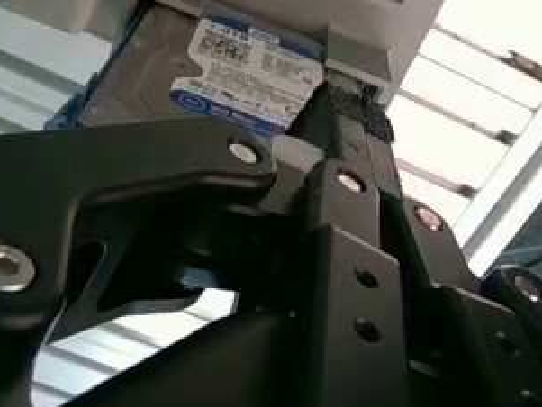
closer one? pixel <481, 373> / pixel <379, 110>
pixel <481, 373>
Tell me how far into the scene pixel <397, 395> sits, measured from the camera. Report lengths in cm. Roughly is fine.
8
From this vantage point, how far off is pixel <382, 211> (cm)? Roughly is fine.
13
How much distance separates the camera from pixel <170, 137> (cm)? Roughly is fine.
11
